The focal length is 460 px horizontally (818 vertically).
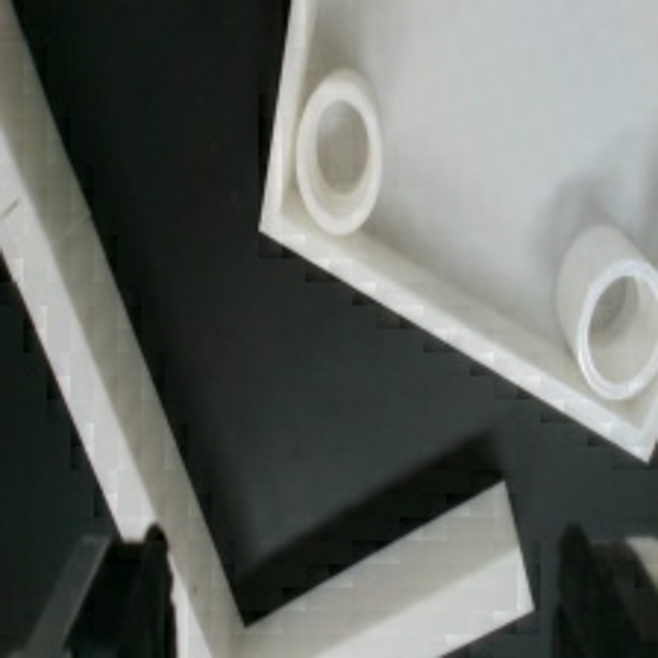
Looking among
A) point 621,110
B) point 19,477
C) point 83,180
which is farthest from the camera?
point 19,477

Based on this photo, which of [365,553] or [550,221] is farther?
[365,553]

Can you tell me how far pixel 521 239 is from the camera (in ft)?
0.661

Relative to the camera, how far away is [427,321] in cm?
19.2

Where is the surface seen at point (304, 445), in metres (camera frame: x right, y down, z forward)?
(-0.015, 0.035, 0.235)

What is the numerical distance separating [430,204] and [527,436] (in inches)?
3.15

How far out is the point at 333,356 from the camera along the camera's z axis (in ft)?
0.730

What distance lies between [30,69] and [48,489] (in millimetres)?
131

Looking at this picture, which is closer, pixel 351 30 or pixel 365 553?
pixel 351 30

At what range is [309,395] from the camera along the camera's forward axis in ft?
0.749

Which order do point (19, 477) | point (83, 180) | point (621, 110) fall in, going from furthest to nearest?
point (19, 477) → point (83, 180) → point (621, 110)

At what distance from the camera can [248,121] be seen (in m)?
0.202

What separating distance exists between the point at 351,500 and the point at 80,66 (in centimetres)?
16.9

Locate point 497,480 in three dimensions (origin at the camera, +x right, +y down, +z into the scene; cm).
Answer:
(8.0, 4.3, 22.8)

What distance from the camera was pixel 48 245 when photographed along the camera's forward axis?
19.6cm

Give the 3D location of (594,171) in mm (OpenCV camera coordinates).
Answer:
(108, -35, 193)

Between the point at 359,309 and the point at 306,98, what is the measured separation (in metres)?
0.059

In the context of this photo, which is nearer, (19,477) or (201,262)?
(201,262)

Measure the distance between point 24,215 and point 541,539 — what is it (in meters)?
0.250

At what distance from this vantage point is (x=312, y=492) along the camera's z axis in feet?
0.788

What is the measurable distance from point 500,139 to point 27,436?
0.256 meters

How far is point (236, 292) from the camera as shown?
0.220 m

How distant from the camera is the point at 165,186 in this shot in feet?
0.695
